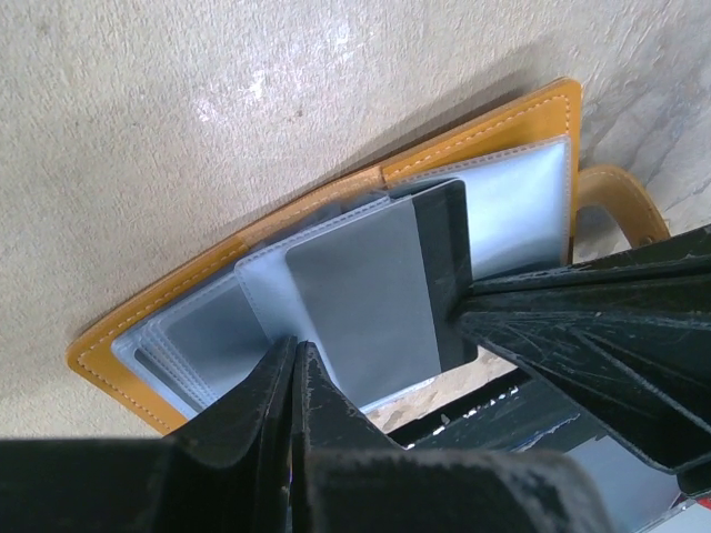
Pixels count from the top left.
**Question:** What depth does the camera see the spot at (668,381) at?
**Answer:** ~5.8 inches

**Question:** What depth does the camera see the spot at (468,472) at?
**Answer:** ~1.3 inches

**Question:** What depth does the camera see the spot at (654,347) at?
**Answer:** ~5.6 inches

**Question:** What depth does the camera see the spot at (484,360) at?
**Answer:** ~9.2 inches

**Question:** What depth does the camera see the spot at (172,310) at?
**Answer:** ~5.1 inches

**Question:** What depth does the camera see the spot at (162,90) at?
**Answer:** ~4.0 inches

